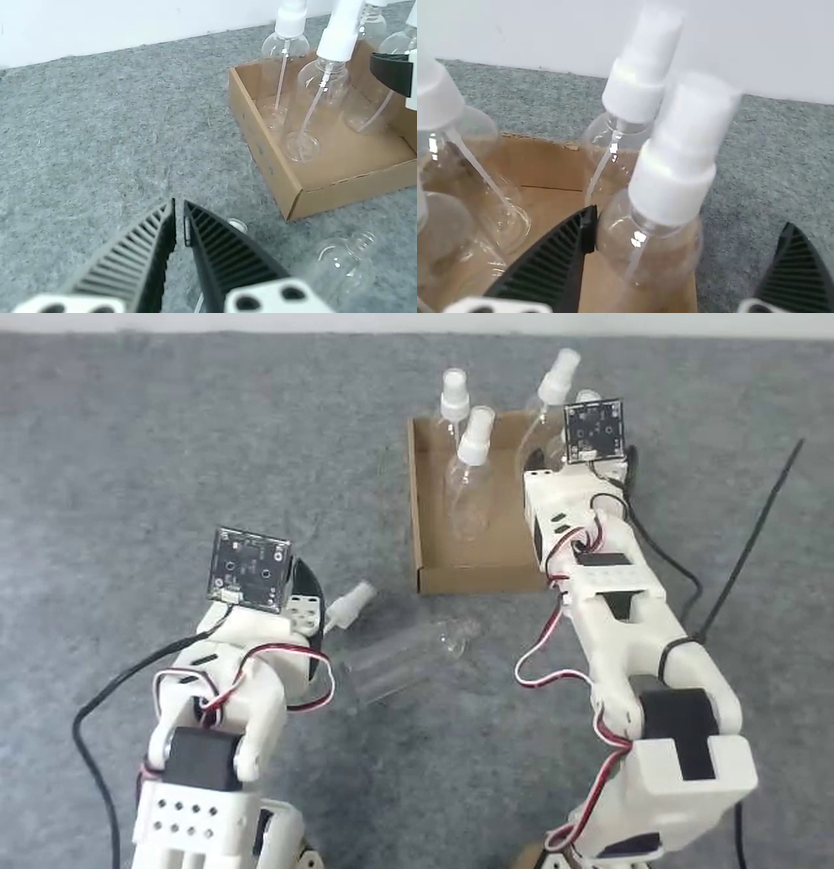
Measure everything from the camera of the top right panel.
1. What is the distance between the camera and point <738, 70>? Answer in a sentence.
Its depth is about 15.0 in.
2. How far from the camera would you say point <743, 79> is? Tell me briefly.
15.4 in or so.
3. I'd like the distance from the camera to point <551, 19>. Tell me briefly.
Approximately 14.2 in.
